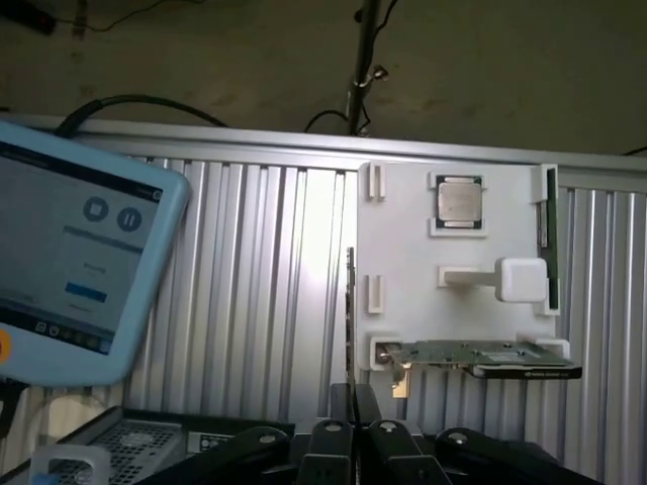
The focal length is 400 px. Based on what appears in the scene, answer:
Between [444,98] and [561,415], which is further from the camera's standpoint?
[444,98]

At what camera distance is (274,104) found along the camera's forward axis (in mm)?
1316

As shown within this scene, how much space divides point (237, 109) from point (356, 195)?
1039mm

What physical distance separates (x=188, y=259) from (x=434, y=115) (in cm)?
112.9

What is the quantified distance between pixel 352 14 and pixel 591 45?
823mm

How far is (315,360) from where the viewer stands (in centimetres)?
40.1

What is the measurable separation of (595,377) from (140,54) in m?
1.516

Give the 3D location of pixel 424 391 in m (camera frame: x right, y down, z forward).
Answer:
(0.102, 0.146, 0.400)

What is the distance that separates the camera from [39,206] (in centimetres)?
38.3

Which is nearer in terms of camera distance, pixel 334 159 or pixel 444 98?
pixel 334 159

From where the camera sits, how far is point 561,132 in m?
1.303

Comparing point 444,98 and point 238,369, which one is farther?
point 444,98

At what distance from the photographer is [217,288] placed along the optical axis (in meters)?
0.409

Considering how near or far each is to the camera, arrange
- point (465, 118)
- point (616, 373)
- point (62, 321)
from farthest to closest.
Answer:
point (465, 118) → point (616, 373) → point (62, 321)

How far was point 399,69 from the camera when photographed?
1.330 m

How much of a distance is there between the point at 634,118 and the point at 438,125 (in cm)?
65.8

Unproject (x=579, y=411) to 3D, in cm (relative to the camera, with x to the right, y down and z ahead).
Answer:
(25.8, 16.6, 39.5)

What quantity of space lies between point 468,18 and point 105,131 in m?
1.352

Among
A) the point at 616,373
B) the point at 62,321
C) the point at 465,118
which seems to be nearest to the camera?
the point at 62,321

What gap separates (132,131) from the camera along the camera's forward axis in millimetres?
417

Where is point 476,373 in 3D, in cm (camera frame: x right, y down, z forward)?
(12.6, 10.4, 32.5)

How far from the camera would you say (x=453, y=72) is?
4.362 ft

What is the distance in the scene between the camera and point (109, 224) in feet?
1.248
